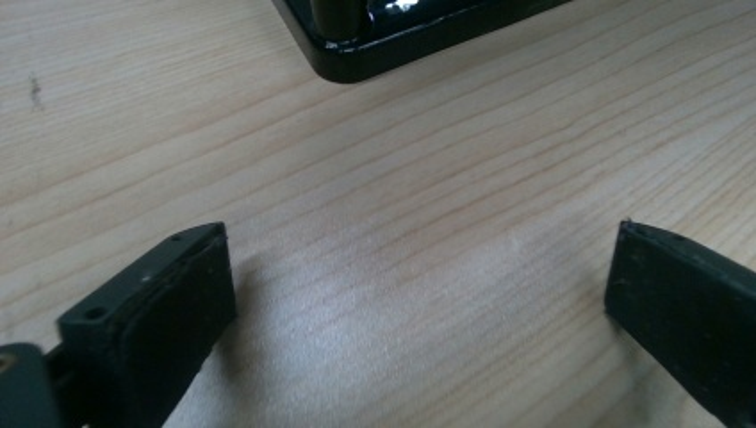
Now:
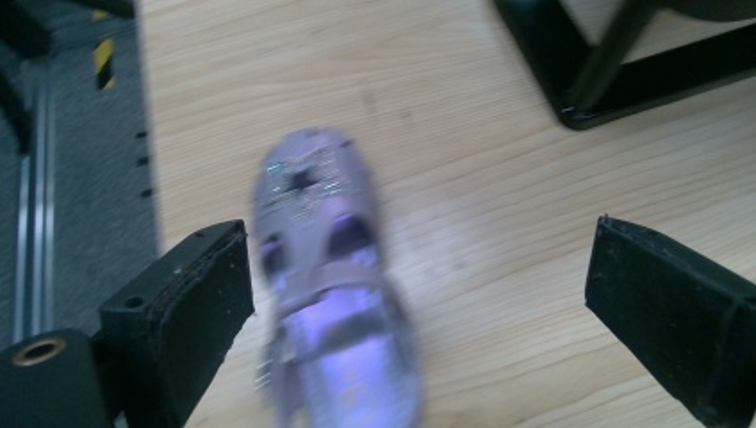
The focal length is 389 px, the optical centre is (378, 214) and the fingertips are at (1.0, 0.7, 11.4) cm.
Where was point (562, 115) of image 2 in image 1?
[328, 51]
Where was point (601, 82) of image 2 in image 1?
out of view
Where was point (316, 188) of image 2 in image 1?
out of view
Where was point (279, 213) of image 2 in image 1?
out of view
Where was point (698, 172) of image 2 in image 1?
[564, 127]
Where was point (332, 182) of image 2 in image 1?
out of view
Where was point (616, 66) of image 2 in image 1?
out of view
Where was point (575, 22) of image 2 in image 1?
out of view
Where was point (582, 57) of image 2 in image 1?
out of view
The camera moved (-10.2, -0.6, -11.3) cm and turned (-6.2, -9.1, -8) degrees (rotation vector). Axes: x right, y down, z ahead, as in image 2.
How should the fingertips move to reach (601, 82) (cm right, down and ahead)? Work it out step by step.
In image 1: out of view, so can't triangulate
Depth by eye ≈ 20.4 cm
Right of the camera ≈ 11.9 cm
Down from the camera ≈ -7.0 cm
Offset = (right, down, depth) − fingertips = (11.9, -7.0, 20.4) − (1.0, 0.7, 11.4) = (10.9, -7.7, 9.0) cm
If I closed now, would that point be between the fingertips? no
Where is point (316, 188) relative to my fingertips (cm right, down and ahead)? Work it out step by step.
In image 1: out of view, so can't triangulate
Depth by eye ≈ 18.7 cm
Right of the camera = (x − centre x) × depth ÷ focal length = (316 − 378) × 18.7 ÷ 389 = -3.0 cm
Down from the camera = (y − centre y) × depth ÷ focal length = (188 − 214) × 18.7 ÷ 389 = -1.2 cm
Offset = (right, down, depth) − fingertips = (-3.0, -1.2, 18.7) − (1.0, 0.7, 11.4) = (-4.0, -1.9, 7.3) cm
If I closed now, would that point be between the fingertips? no
